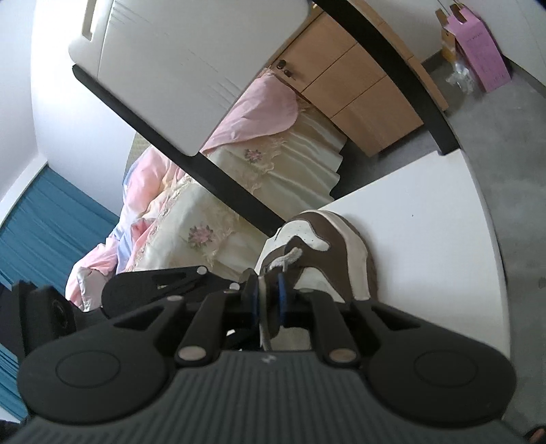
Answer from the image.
1. How much greater is the camera distance to the wooden cabinet located at (358, 89) than to the spot at pixel (154, 308)?
Around 67.3 cm
2. is the white table located at (426, 222) further away than 40 cm from cam
No
3. Straight-line distance, the black frame bar located at (204, 164) to the spot at pixel (116, 231)?
Around 86.7 cm
4. please estimate depth for the black frame bar located at (204, 164)
Around 39.8 cm
5. is the spot at pixel (116, 231) nearer to camera compared to the spot at pixel (321, 28)
No
6. I want to know how far the spot at pixel (305, 182) is from the camera.
Around 79.4 cm
